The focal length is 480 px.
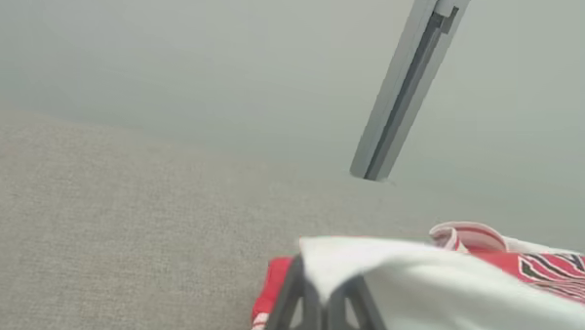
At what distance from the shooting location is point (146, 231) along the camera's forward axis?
25.5cm

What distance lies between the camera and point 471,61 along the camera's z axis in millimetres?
670

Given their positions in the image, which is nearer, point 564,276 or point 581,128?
point 564,276

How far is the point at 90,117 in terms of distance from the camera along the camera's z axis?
0.65m

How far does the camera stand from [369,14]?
24.58 inches

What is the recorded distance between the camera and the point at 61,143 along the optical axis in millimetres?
323

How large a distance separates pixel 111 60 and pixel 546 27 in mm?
571

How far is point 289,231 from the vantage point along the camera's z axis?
295mm

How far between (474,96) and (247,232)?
522 millimetres

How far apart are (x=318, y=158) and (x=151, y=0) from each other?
11.43 inches

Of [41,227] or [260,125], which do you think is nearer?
[41,227]

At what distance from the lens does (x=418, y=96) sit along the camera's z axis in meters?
0.68

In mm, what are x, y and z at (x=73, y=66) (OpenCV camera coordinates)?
(-261, -116, 616)

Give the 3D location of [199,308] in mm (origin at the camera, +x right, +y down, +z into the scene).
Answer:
(-42, 65, 215)

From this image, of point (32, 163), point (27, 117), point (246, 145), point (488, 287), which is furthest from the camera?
point (246, 145)

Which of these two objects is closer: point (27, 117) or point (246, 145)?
point (27, 117)

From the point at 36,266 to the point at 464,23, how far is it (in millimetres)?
600

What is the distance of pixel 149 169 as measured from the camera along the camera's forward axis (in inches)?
12.80

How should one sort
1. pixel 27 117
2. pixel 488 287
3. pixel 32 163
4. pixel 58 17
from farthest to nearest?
pixel 58 17 > pixel 27 117 > pixel 32 163 > pixel 488 287

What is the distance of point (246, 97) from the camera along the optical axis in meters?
0.65

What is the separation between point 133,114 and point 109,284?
0.47 m

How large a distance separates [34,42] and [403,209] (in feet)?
1.57

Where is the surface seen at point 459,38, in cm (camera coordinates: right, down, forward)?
(22.7, -17.0, 65.5)
